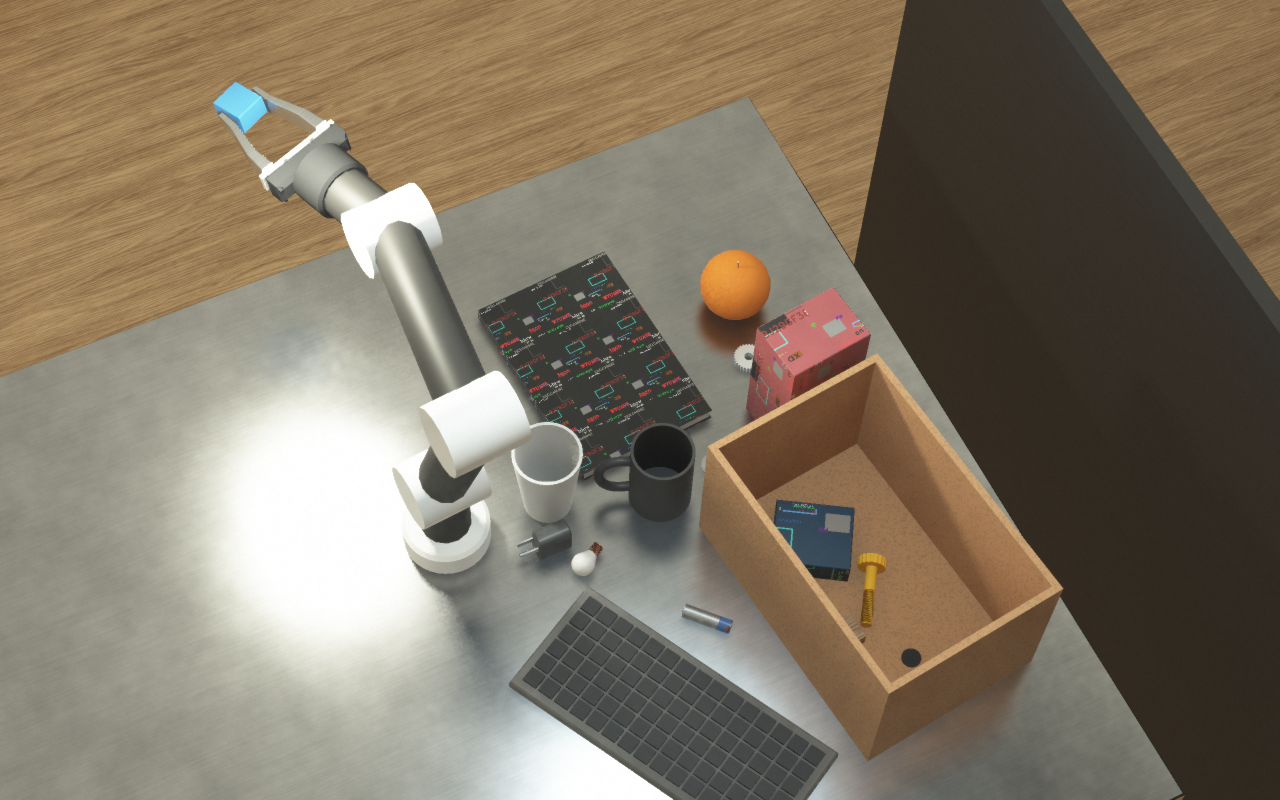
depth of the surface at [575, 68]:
3.80 m
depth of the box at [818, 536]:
2.32 m
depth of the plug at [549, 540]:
2.30 m
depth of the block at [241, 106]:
2.29 m
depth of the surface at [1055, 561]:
2.85 m
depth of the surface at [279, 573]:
2.31 m
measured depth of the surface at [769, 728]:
2.23 m
